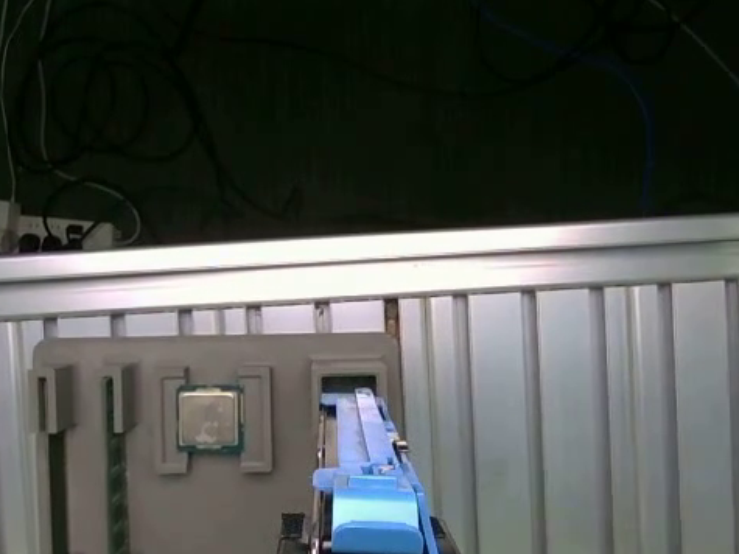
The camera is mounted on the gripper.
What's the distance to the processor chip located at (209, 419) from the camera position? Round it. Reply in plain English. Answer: The distance between the lens and the processor chip located at (209, 419) is 33 cm.
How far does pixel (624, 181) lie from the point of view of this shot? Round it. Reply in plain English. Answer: Pixel (624, 181) sits 124 cm from the camera.
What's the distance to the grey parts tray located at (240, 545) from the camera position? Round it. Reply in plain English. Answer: From the lens, the grey parts tray located at (240, 545) is about 34 cm away.
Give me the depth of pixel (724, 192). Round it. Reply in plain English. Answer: In camera coordinates, pixel (724, 192) has a depth of 125 cm.
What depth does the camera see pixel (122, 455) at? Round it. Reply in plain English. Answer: The depth of pixel (122, 455) is 33 cm.
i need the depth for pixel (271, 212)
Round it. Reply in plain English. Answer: The camera sees pixel (271, 212) at a depth of 119 cm.
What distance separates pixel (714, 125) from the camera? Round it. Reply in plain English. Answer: In this image, the depth of pixel (714, 125) is roughly 125 cm.
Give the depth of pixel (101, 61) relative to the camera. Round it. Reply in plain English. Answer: Pixel (101, 61) lies at roughly 118 cm from the camera.
